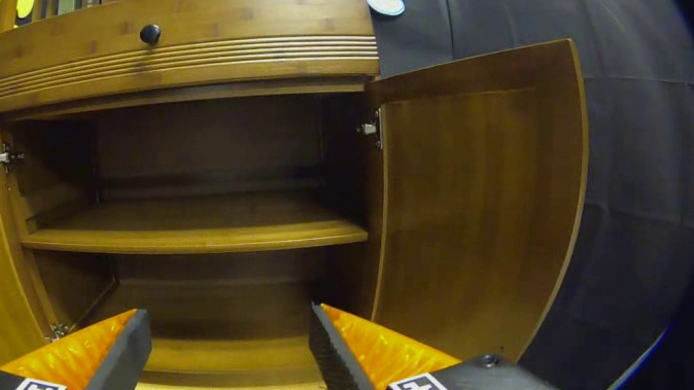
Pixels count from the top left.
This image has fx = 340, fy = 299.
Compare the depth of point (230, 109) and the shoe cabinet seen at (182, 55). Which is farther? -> point (230, 109)
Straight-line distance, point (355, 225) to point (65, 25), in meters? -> 0.460
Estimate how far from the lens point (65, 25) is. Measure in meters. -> 0.217
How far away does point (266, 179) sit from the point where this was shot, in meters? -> 0.640
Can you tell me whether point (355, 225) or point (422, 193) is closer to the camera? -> point (422, 193)
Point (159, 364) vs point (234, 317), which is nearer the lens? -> point (159, 364)
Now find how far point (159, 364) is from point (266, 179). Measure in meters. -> 0.446
